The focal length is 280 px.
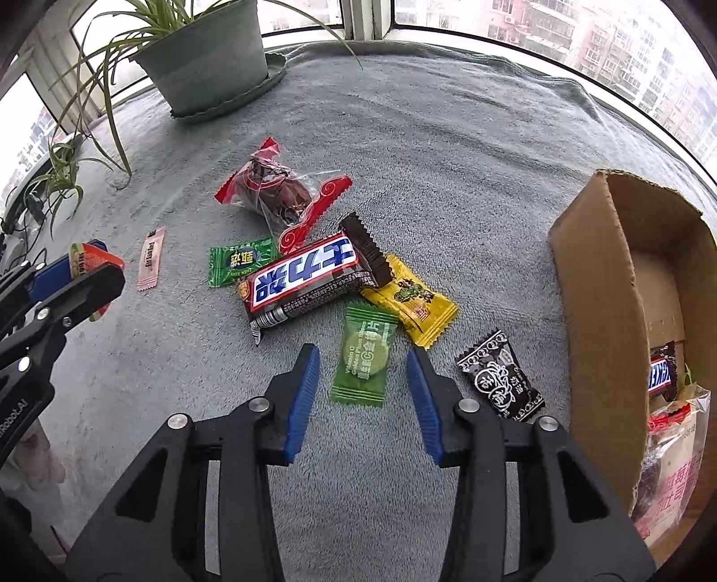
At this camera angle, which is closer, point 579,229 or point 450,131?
point 579,229

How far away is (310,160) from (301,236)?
0.072 meters

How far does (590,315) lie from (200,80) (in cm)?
34.7

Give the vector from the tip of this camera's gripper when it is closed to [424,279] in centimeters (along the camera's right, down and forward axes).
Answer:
(3.2, -3.8, 1.1)

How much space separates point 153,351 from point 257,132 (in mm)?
190

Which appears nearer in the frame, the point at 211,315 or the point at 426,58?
the point at 211,315

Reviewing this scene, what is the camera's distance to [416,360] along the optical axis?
0.103 metres

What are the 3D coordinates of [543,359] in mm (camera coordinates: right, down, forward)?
(97, 41, 119)

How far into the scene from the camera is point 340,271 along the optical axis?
4.95 inches

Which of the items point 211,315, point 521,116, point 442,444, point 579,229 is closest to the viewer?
point 442,444

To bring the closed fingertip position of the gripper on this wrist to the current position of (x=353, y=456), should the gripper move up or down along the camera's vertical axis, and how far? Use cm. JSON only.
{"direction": "down", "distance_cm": 4.4}

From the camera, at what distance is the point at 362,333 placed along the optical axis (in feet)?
0.419

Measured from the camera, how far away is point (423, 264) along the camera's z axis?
0.144 meters

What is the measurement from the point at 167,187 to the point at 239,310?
0.492 ft

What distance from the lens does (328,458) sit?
110 millimetres

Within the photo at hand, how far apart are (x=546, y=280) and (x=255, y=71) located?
1.057 feet

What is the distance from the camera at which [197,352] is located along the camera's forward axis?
0.134m

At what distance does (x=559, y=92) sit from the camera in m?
0.217

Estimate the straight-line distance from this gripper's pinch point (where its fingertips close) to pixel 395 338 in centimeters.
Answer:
1.9

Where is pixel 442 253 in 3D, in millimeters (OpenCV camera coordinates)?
(45, -16, 145)

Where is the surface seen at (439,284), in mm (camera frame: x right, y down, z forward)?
(41, 1, 139)

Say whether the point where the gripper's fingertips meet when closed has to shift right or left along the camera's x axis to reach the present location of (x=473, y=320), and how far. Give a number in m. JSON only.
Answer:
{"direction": "right", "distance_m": 0.055}

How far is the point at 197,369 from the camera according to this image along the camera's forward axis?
0.426 feet

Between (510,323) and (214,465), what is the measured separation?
175mm

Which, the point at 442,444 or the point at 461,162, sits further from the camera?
the point at 461,162

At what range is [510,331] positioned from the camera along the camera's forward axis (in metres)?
0.126

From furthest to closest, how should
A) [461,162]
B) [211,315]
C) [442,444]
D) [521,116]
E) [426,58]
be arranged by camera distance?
[426,58]
[521,116]
[461,162]
[211,315]
[442,444]
